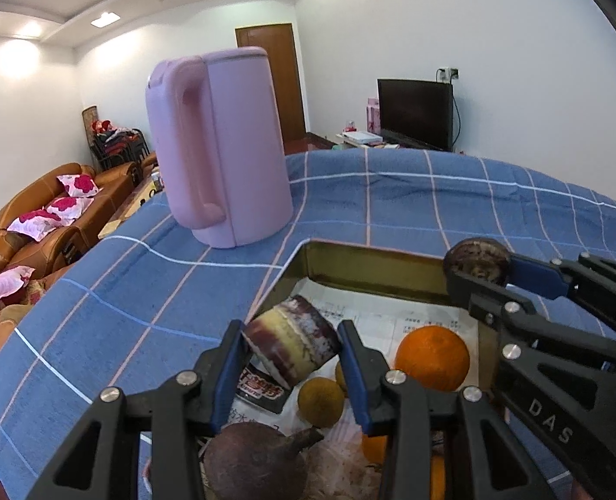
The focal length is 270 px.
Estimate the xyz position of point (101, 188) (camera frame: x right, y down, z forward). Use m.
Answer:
(-2.237, -0.708, 2.206)

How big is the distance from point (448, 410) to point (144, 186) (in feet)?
7.156

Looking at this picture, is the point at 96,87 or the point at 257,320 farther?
the point at 96,87

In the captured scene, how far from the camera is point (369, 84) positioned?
2130 millimetres

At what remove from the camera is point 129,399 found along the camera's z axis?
60mm

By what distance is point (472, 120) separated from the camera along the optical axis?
1.221m

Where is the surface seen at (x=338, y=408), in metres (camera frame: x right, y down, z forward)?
(0.018, 0.086, 0.126)

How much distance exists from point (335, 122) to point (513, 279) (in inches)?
136.04

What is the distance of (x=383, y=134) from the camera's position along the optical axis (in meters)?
1.933

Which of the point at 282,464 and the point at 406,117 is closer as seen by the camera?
the point at 282,464

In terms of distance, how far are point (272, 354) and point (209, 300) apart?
15.6 centimetres

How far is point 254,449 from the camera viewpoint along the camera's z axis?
83mm

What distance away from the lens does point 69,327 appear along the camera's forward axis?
6.58 inches

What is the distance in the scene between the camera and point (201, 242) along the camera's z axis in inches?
12.04

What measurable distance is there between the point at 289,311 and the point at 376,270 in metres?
0.118

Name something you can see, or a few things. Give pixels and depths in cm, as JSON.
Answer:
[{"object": "metal tray", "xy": [377, 263], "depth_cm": 19.8}, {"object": "tall pink kettle", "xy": [220, 150], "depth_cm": 23.3}, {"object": "blue checked tablecloth", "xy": [429, 198], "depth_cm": 31.8}, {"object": "dark purple beet-like root", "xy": [255, 467], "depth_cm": 7.6}, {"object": "cut purple-and-cream root chunk", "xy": [292, 348], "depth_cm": 9.2}, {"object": "television", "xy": [416, 113], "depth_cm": 150.8}]

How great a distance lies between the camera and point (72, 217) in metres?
1.517
